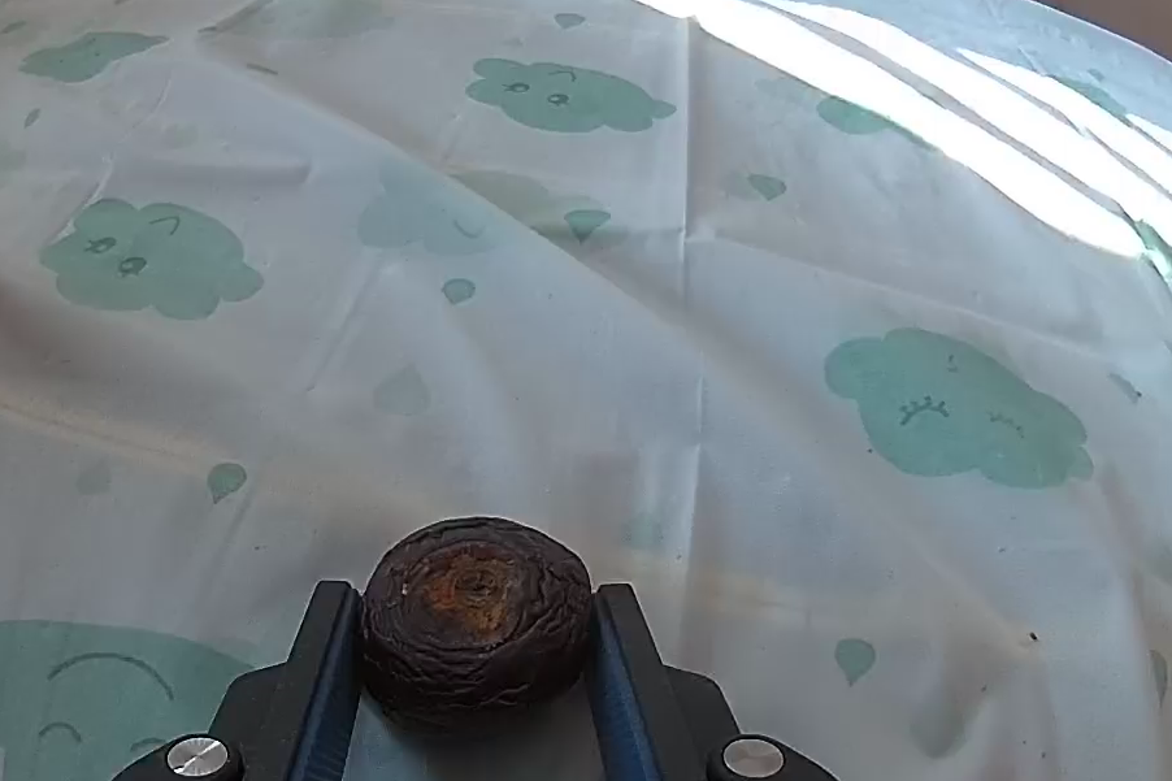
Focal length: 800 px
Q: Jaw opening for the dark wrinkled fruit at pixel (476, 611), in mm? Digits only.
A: 32
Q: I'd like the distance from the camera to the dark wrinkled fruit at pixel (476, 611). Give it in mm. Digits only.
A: 109
